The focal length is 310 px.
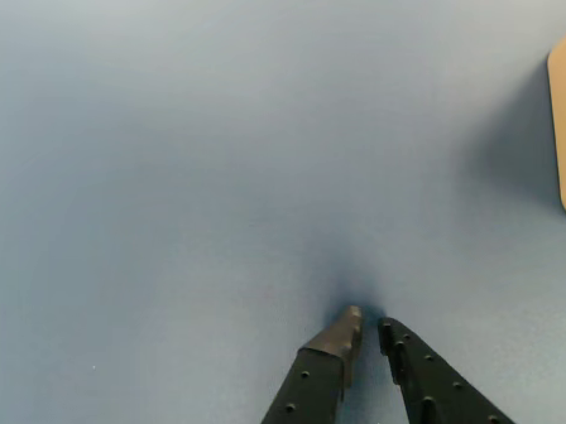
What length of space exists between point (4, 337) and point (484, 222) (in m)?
0.205

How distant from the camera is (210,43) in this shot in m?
0.132

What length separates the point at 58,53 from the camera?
0.142m

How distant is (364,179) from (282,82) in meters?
0.053

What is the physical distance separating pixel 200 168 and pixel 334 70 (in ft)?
0.225

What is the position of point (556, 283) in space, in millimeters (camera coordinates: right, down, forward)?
(108, 29, 111)

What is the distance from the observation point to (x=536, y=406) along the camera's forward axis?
0.372 ft

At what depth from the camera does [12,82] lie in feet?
0.475

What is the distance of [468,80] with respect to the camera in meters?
0.117

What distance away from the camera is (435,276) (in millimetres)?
119

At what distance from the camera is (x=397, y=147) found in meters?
0.121

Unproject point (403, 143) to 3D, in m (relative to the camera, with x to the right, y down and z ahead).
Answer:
(0.049, -0.028, 0.121)

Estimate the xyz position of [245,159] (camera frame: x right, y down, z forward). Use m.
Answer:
(-0.015, -0.021, 0.130)

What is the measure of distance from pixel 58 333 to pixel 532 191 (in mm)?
203

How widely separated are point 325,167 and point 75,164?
0.104 metres

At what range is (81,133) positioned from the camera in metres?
0.140

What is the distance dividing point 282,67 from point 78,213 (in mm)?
104

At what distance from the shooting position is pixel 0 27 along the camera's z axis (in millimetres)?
146
